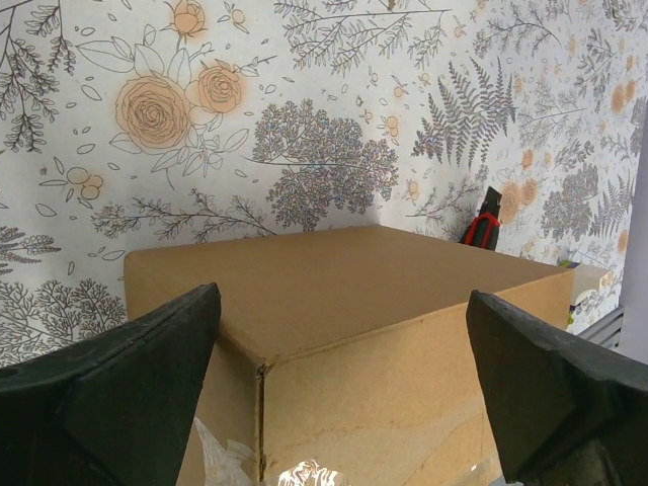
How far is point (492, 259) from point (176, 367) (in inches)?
7.62

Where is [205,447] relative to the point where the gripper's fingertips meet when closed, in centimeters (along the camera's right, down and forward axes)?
(-5.4, 5.9, 2.2)

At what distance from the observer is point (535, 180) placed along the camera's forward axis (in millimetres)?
488

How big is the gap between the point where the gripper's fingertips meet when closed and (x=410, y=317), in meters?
0.028

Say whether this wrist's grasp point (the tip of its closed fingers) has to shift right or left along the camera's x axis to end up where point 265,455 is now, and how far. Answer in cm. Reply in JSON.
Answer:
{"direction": "left", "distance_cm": 2.6}

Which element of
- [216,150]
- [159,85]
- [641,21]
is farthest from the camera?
[641,21]

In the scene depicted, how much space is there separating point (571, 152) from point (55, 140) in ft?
1.779

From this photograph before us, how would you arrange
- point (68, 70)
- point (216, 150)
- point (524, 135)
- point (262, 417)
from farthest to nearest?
point (524, 135) > point (216, 150) > point (68, 70) > point (262, 417)

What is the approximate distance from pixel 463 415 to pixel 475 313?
0.077 meters

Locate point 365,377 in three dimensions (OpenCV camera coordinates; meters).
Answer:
(0.014, 0.047, 0.151)

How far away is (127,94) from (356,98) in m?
0.157

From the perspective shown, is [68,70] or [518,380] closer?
[518,380]

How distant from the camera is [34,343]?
0.233m

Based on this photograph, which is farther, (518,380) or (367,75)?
(367,75)

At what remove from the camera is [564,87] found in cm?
48.7

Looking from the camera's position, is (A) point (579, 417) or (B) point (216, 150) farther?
(B) point (216, 150)

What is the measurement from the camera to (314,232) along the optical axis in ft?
1.033

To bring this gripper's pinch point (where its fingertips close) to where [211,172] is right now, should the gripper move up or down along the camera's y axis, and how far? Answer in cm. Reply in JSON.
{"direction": "up", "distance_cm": 6.3}

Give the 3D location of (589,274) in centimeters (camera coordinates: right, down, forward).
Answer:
(34.1, 4.1, 53.2)

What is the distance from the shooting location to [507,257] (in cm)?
25.1

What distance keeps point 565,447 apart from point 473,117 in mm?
371

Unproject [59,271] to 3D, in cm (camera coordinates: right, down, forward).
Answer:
(-13.7, 1.5, 23.4)

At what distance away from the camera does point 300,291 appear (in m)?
0.189

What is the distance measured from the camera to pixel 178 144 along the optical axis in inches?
10.07

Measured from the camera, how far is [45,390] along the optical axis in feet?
0.218

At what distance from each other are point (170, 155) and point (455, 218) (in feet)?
0.884

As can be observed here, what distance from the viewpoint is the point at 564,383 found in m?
0.080
